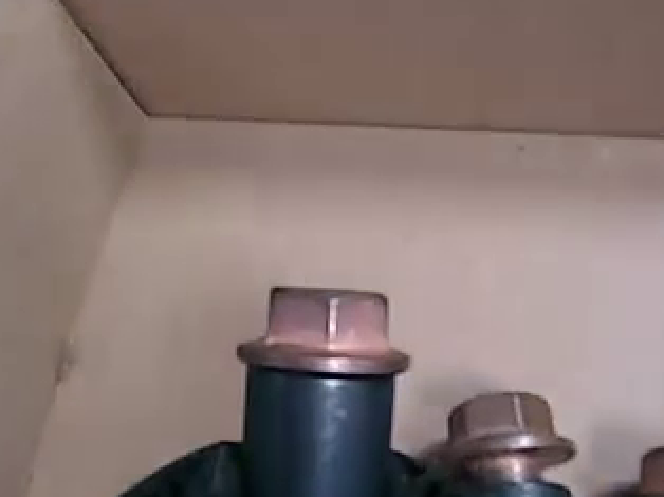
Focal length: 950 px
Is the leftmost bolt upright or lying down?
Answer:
Upright
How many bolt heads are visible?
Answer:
Three bolt heads are visible, one of them cut off at the right edge.
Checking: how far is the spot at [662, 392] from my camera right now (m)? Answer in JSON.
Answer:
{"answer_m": 0.155}
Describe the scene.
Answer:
Copper-coloured hex bolts with flanged heads sit on dark, greenish parts at the bottom of the view. Behind them are plain beige panels that meet at a corner, with a browner panel at the top.
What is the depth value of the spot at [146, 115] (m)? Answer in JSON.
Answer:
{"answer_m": 0.206}
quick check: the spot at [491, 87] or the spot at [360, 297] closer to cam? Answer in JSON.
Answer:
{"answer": "spot at [360, 297]"}
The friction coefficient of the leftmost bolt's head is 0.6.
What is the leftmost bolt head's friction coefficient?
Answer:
The leftmost bolt head's friction coefficient is 0.6.
